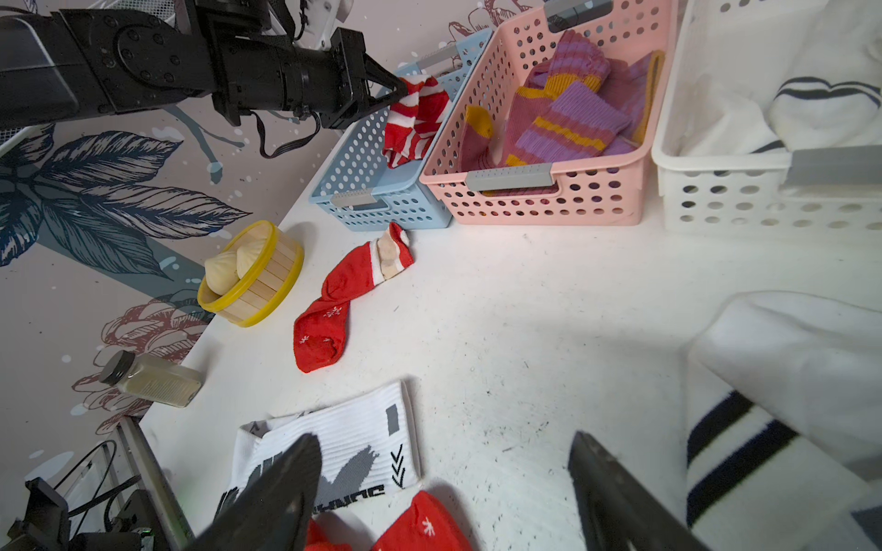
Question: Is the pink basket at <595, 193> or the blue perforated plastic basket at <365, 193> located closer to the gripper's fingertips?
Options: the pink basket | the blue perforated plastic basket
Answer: the pink basket

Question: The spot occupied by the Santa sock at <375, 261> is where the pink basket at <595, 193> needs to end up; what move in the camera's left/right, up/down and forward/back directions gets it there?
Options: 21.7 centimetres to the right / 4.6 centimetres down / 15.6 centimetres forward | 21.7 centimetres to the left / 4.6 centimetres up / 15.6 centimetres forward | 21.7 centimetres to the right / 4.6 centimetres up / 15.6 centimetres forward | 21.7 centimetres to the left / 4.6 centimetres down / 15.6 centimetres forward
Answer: 21.7 centimetres to the left / 4.6 centimetres down / 15.6 centimetres forward

